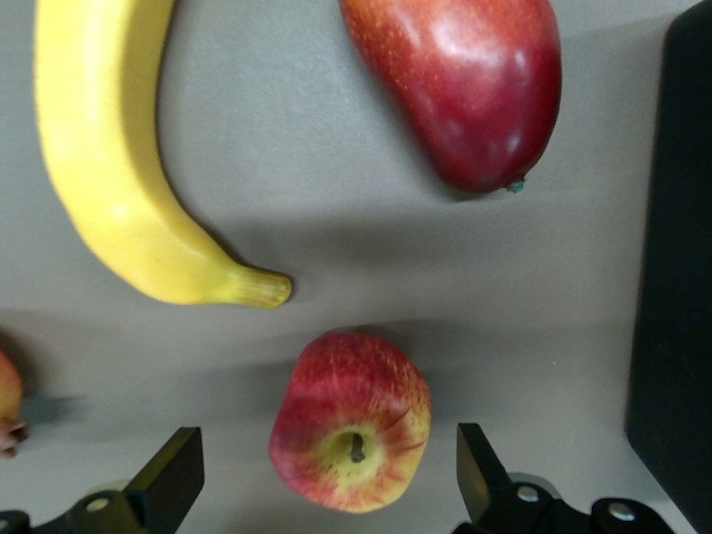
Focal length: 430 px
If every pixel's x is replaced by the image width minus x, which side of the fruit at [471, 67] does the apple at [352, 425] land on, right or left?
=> right
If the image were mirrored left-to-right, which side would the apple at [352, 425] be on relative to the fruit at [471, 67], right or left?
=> right
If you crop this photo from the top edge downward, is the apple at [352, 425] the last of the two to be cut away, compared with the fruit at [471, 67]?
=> yes
